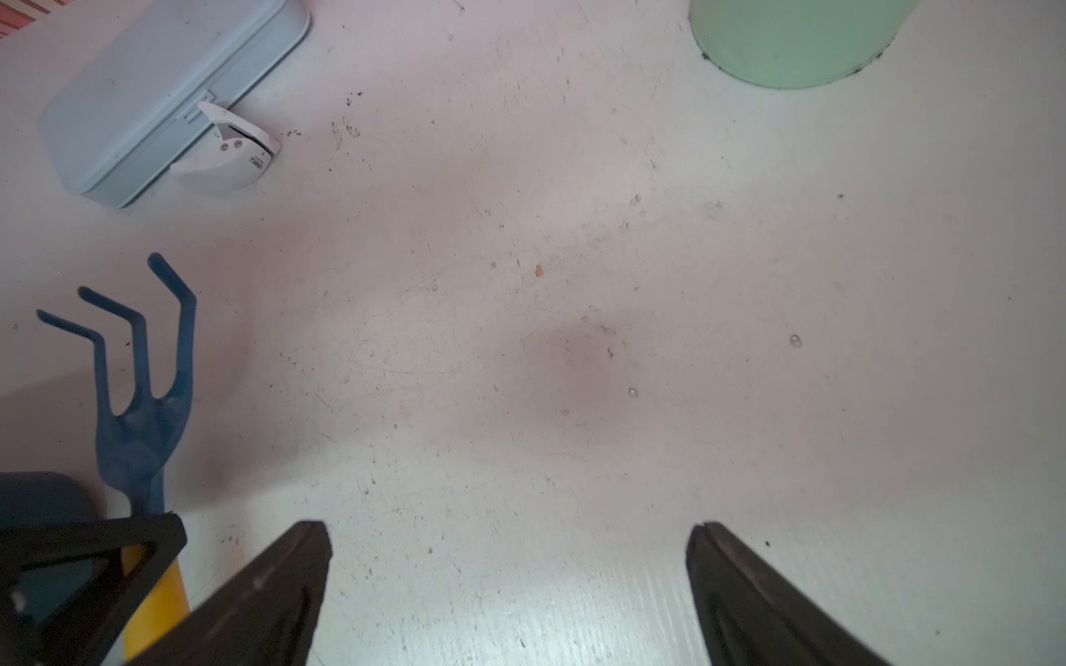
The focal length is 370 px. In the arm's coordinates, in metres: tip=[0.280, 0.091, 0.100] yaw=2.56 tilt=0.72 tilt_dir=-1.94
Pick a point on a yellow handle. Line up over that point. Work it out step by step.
Yellow handle: at (164, 606)
Where the gripper would land: (550, 491)
Offset right in the picture ≈ -0.169 m
Offset up in the picture ≈ -0.048 m
Picture right, in the arm's axes = (cos(yaw), sin(yaw)) = (cos(2.56), sin(2.56)) = (-0.836, 0.549)
Picture up, in the arm's axes = (-sin(yaw), cos(yaw)) = (-0.549, -0.836)
Move = offset right × picture right + offset up × picture up = -0.169 × (-0.836, 0.549) + (-0.048) × (-0.549, -0.836) = (0.168, -0.053) m
New position = tip + move = (0.280, 0.091) + (0.168, -0.053) = (0.448, 0.038) m
Distance to move = √(0.168² + (-0.053)²) = 0.176 m
Already lined up (within 0.02 m)? 0.176 ≥ 0.02, so no
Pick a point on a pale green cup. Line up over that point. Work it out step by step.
Pale green cup: at (779, 43)
Where the gripper would land: (550, 491)
Offset right in the picture ≈ 0.117 m
Offset up in the picture ≈ 0.200 m
Picture right, in the arm's axes = (cos(yaw), sin(yaw)) = (cos(2.56), sin(2.56)) = (-0.836, 0.549)
Picture up, in the arm's axes = (-sin(yaw), cos(yaw)) = (-0.549, -0.836)
Move = offset right × picture right + offset up × picture up = 0.117 × (-0.836, 0.549) + 0.200 × (-0.549, -0.836) = (-0.208, -0.103) m
New position = tip + move = (0.280, 0.091) + (-0.208, -0.103) = (0.072, -0.012) m
Distance to move = √((-0.208)² + (-0.103)²) = 0.232 m
Already lined up (within 0.02 m)? 0.232 ≥ 0.02, so no
